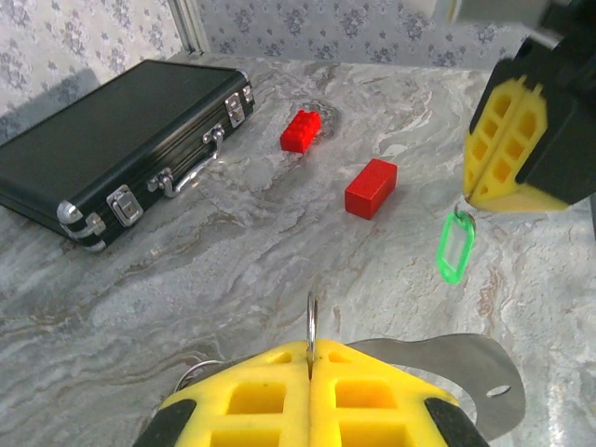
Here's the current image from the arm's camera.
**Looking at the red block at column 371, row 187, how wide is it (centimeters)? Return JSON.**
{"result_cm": 3.9}

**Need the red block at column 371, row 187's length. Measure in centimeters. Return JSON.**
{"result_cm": 6.7}

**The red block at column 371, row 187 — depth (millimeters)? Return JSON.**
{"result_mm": 364}

